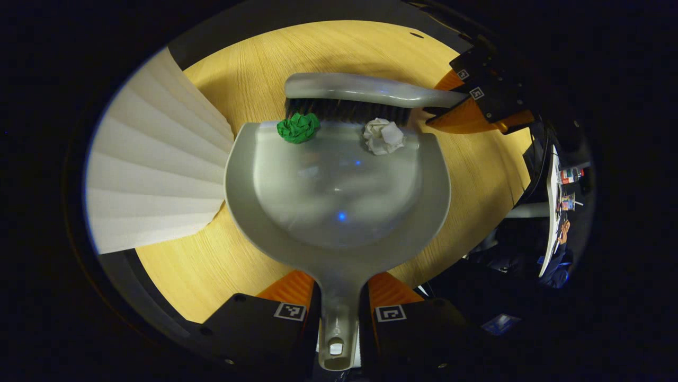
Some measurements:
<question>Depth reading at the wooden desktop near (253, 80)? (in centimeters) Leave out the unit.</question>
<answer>16.7</answer>
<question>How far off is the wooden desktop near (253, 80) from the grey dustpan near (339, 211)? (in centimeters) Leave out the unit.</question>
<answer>23.6</answer>
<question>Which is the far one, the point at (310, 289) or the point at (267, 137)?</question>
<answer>point at (267, 137)</answer>
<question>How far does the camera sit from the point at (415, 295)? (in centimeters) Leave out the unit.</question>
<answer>7.5</answer>
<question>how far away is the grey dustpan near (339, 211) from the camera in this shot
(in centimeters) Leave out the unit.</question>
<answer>14.3</answer>
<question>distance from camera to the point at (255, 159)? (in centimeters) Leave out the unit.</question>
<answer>14.3</answer>
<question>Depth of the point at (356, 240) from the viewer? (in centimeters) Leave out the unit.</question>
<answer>13.9</answer>
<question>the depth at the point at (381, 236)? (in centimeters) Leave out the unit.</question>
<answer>13.9</answer>
